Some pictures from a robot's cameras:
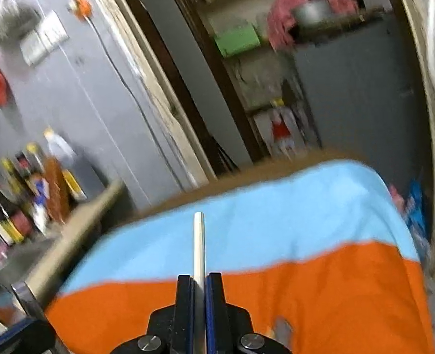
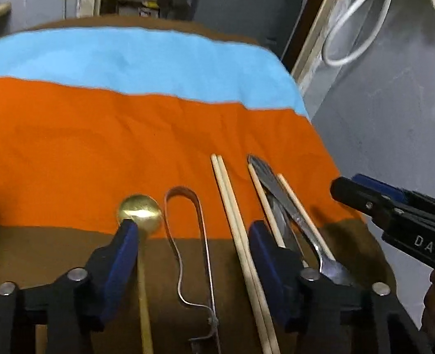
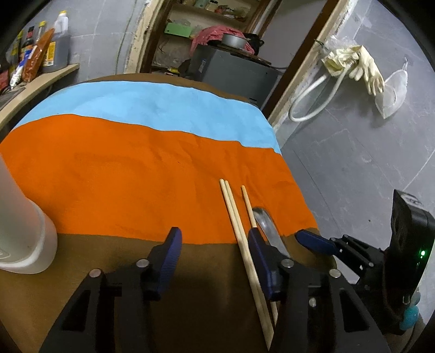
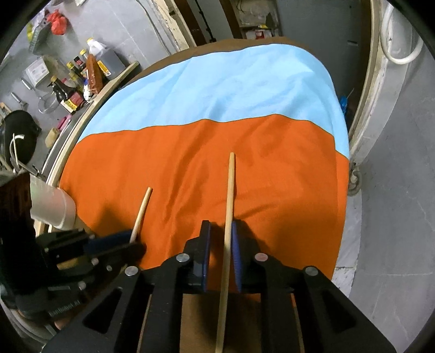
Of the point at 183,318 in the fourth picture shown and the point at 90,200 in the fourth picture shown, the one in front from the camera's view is the point at 183,318 in the fourth picture shown.
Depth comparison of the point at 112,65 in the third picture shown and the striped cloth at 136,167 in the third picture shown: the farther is the point at 112,65 in the third picture shown.
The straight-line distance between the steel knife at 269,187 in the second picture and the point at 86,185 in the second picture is 141 millimeters.
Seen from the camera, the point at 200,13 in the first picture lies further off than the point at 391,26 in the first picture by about 944 millimeters.
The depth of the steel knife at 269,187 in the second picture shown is 208 millimeters.
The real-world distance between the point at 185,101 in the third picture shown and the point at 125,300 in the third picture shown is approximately 295 millimeters.
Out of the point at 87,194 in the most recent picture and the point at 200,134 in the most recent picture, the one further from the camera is the point at 87,194 in the most recent picture.
